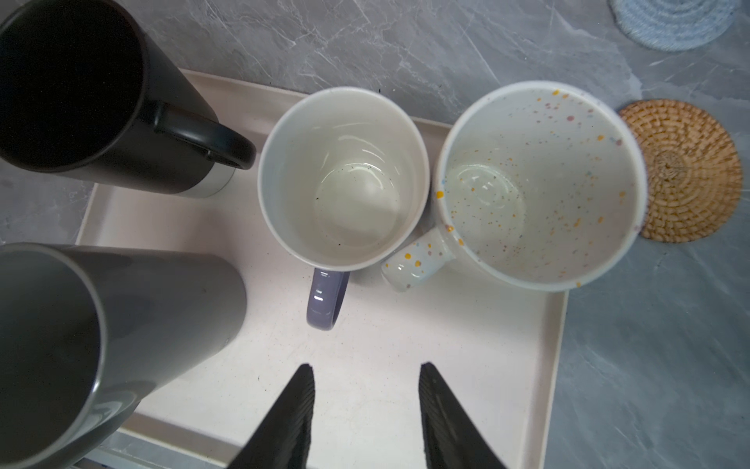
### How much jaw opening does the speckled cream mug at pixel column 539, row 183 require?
9.1 centimeters

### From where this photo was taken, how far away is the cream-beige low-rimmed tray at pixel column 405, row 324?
20.4 centimeters

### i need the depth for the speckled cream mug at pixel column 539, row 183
17.9 centimeters

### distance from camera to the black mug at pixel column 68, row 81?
15.9 centimeters

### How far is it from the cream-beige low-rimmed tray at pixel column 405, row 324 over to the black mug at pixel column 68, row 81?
26.4 centimeters

